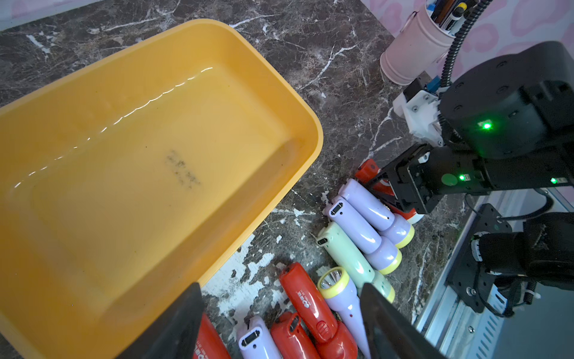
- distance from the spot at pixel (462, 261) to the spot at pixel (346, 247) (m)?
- 0.247 metres
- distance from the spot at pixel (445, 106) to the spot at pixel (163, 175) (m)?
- 0.331 metres
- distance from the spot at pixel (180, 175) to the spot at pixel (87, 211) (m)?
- 0.109 metres
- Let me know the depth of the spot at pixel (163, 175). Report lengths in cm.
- 27.4 centimetres
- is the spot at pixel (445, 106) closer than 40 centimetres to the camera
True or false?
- True
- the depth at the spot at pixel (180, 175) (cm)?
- 28.0 centimetres
